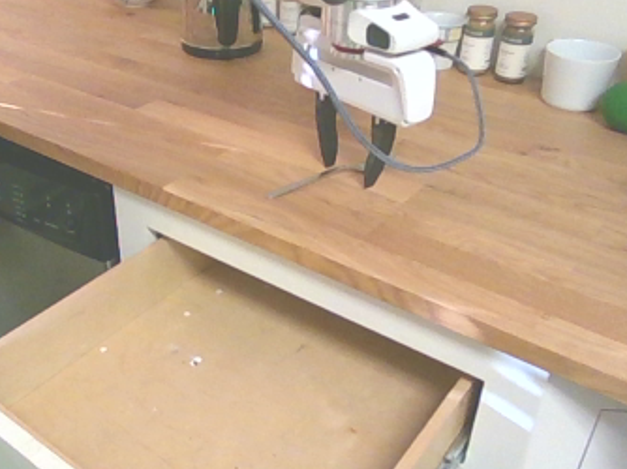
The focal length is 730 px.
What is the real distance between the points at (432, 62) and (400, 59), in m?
0.039
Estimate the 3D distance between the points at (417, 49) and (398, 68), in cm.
2.7
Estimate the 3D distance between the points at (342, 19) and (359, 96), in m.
0.091
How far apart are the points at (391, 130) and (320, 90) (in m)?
0.112
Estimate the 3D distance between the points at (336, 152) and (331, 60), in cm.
12.6
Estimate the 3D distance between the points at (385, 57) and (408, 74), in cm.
3.0
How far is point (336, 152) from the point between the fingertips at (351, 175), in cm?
4.0
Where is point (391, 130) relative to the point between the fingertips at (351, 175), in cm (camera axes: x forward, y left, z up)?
-8.1, -2.9, 4.5
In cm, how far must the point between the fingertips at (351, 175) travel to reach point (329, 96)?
10.0
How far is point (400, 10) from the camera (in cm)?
76.6
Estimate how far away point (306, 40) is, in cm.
86.4
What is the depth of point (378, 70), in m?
0.782
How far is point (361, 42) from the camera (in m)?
0.762
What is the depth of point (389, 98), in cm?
77.6
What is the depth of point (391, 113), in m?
0.780
